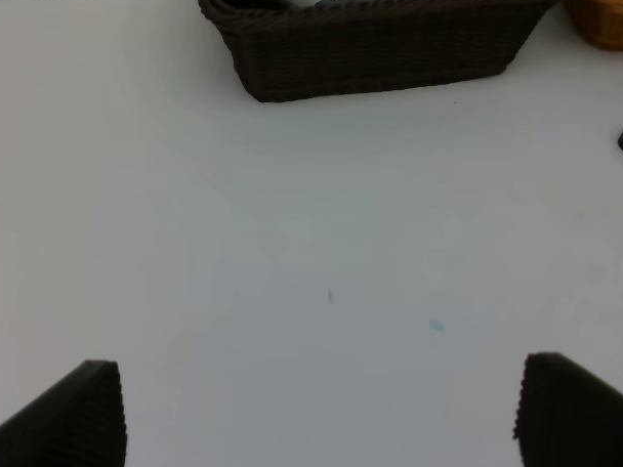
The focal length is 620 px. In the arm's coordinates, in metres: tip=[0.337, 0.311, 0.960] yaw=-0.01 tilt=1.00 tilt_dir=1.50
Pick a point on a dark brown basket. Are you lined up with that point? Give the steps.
Dark brown basket: pixel (380, 49)
Going straight down, the gripper lands: below the picture
Offset right in the picture ~ 0.080 m
Offset up in the picture ~ 0.358 m
Picture right, in the arm's axes = (cos(yaw), sin(yaw)) = (cos(-0.01), sin(-0.01)) = (1.000, -0.010)
Picture up, in the arm's axes = (-sin(yaw), cos(yaw)) = (0.010, 1.000)
Move = offset right * picture right + offset up * picture up = 0.080 * (1.000, -0.010) + 0.358 * (0.010, 1.000) = (0.084, 0.357) m
Target = tip + move = (0.337, 0.311) + (0.084, 0.357) = (0.421, 0.668) m
Length of the move = sqrt(0.084**2 + 0.357**2) = 0.367 m
Lined up (within 0.02 m)? 0.367 >= 0.02, so no
